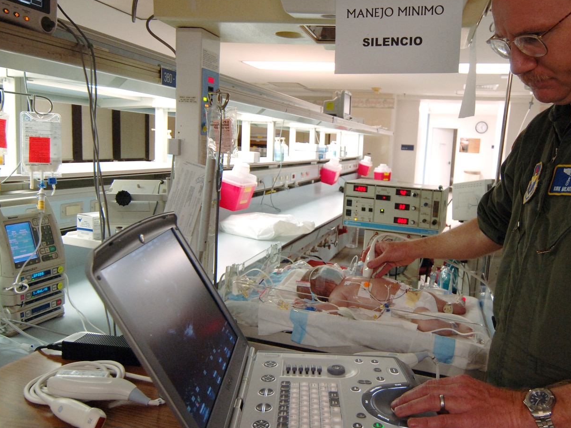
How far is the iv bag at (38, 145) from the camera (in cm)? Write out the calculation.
Edge pixels: (40, 114), (40, 172)
Actual size ≈ 24.4 cm
Apparent size = 172 − 114 = 58 px
Focal length ≈ 420 px
Depth = focal length × actual size / apparent size = 420 × 24.4 / 58 = 176.7 cm
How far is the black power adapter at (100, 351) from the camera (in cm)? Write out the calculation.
Edge pixels: (61, 350), (136, 357)
Actual size ≈ 20.4 cm
Apparent size = √((136 − 61)² + (357 − 350)²) = 75 px
Depth = focal length × actual size / apparent size = 420 × 20.4 / 75 = 114.2 cm
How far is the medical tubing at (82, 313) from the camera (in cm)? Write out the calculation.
Edge pixels: (64, 277), (108, 323)
Actual size ≈ 28.0 cm
Apparent size = √((108 − 64)² + (323 − 277)²) = 64 px
Depth = focal length × actual size / apparent size = 420 × 28.0 / 64 = 183.8 cm
